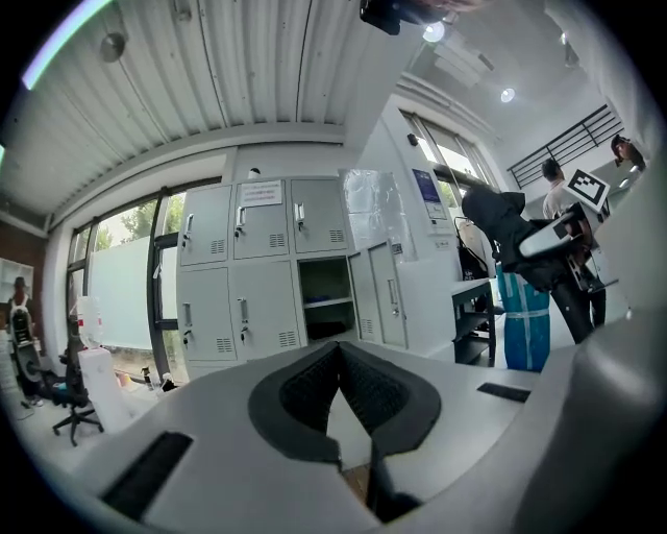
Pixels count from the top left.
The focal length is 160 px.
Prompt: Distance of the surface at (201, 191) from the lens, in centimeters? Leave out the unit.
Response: 65.7

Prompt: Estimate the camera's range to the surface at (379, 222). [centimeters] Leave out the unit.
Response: 91.2

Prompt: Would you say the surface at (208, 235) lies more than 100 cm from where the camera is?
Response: nope

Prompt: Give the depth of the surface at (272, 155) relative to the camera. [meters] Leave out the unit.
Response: 1.304

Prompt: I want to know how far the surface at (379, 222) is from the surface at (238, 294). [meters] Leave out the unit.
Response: 0.847

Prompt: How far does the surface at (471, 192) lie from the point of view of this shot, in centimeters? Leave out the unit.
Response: 22.3

